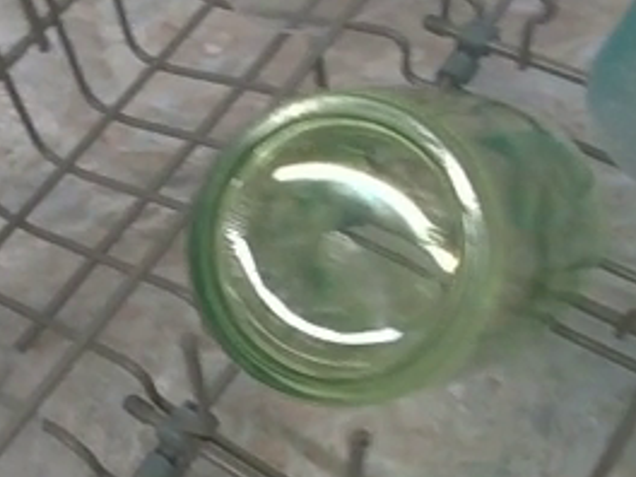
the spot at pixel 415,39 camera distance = 41.8 cm.
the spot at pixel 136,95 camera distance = 41.5 cm.
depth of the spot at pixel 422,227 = 18.0 cm.
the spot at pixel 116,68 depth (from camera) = 42.4 cm.
